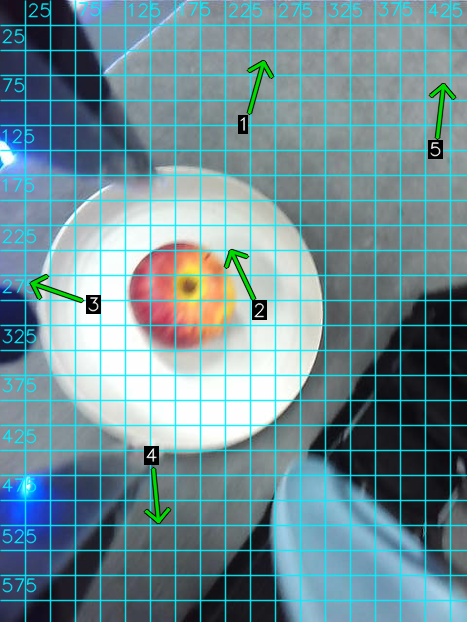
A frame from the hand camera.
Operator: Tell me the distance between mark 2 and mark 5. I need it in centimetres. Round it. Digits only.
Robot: 26
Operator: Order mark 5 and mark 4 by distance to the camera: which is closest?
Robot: mark 4
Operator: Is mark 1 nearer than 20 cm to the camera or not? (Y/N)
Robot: N
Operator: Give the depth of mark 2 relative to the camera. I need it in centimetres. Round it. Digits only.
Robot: 34
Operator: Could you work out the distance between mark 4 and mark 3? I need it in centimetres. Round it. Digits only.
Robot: 19
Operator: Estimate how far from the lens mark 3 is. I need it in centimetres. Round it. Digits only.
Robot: 31
